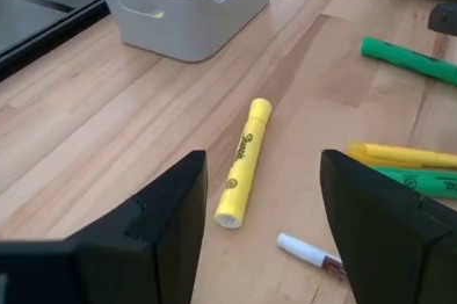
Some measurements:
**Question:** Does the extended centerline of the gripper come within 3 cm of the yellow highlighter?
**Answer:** no

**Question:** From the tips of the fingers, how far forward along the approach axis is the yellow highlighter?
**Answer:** 15.1 cm.

